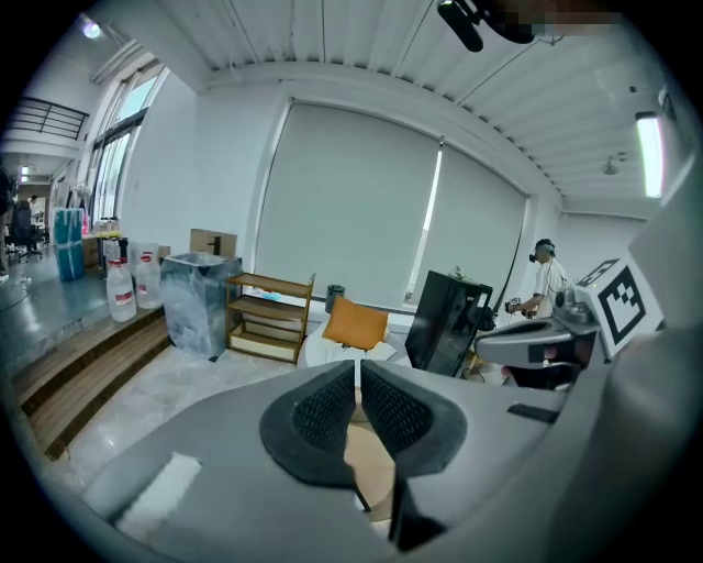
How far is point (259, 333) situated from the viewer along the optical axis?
153.3 centimetres

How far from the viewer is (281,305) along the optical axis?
1466 millimetres

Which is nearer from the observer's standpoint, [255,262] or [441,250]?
[255,262]

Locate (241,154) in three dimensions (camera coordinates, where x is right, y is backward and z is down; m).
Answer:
(-1.055, -1.155, -1.194)

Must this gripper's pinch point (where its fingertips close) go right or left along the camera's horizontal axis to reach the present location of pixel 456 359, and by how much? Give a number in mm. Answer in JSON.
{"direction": "right", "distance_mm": 851}

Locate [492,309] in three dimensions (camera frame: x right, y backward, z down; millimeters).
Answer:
(2239, -2197, 455)

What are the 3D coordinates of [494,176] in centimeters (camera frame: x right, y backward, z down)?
(195.0, -164.5, -144.9)

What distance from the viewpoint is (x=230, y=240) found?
131.9 cm

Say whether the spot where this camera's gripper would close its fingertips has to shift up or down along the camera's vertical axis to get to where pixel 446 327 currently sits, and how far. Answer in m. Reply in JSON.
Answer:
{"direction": "down", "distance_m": 0.282}

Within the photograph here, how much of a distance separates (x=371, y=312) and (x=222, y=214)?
1.72 metres

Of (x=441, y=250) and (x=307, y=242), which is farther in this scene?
(x=441, y=250)

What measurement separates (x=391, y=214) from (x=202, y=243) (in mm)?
1917

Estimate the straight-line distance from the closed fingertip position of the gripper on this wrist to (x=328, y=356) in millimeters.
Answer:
1261

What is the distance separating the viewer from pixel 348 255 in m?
1.72

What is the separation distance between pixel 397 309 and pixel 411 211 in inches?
44.97

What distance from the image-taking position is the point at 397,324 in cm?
174.8

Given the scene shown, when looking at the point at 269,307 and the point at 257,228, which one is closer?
the point at 269,307

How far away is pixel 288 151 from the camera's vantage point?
1.38 m

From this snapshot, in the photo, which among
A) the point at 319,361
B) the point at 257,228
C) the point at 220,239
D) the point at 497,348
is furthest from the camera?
the point at 257,228

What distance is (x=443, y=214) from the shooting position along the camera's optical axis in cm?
170.4

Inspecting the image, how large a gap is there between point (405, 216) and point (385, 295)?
913mm

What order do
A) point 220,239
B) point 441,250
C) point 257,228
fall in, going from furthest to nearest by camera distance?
1. point 441,250
2. point 257,228
3. point 220,239

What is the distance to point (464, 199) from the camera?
167.9 centimetres

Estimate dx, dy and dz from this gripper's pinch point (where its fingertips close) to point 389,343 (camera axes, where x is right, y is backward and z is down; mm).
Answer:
(322, -1342, 520)

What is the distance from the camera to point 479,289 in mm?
1048

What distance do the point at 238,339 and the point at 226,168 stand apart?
1.59 meters

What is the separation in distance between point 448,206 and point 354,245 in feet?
3.97
